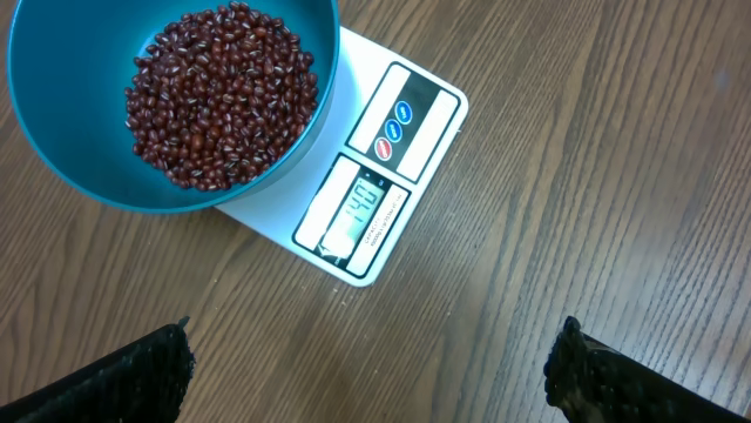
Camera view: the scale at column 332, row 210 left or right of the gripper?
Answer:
left
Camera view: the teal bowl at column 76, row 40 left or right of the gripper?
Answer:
left
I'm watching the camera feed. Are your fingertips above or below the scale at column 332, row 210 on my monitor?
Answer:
below
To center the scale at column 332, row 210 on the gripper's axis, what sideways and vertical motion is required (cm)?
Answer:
2.9 left; 3.8 down
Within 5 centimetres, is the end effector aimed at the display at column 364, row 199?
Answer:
yes
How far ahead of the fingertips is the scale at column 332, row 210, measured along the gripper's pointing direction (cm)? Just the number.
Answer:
15.8
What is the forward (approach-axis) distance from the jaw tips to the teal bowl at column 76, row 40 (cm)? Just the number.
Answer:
16.3
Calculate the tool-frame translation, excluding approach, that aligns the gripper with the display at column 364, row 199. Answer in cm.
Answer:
0.8 left; 3.2 down
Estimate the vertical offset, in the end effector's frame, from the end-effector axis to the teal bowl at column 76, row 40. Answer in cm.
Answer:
6.6 up
